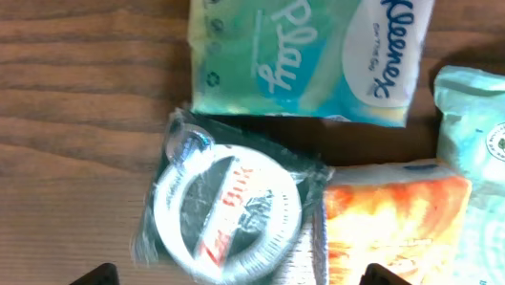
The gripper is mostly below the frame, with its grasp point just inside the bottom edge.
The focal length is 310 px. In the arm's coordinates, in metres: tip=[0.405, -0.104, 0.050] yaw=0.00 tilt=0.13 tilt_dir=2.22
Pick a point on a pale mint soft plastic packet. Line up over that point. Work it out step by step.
Pale mint soft plastic packet: at (488, 103)
Going straight down, the gripper lands at: (240, 230)
Error right in the picture ≈ 0.084 m
Error up in the picture ≈ 0.051 m
Picture right, in the arm's axes = (cos(yaw), sin(yaw)) = (cos(0.00), sin(0.00)) = (1.000, 0.000)
Picture up, in the arm's axes = (-sin(yaw), cos(yaw)) = (0.000, 1.000)
Move = error right × picture right + error up × picture up = 0.084 × (1.000, 0.000) + 0.051 × (0.000, 1.000) = (0.084, 0.051) m
Goal = tip + move = (0.405, -0.104) + (0.084, 0.051) = (0.489, -0.053) m
Distance to move = √(0.084² + 0.051²) = 0.098 m
Lined up before moving (within 0.02 m)? 0.098 ≥ 0.02, so no
